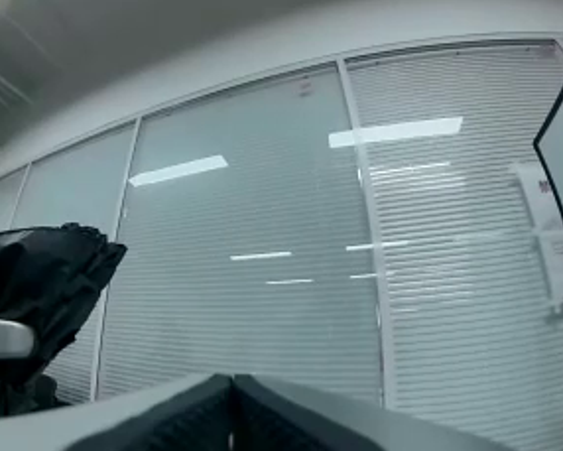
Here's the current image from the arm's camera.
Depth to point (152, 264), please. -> approximately 3.8 ft
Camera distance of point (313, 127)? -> approximately 4.0 ft
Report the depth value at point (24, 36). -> approximately 6.5 ft
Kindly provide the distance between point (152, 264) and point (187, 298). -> approximately 0.8 ft
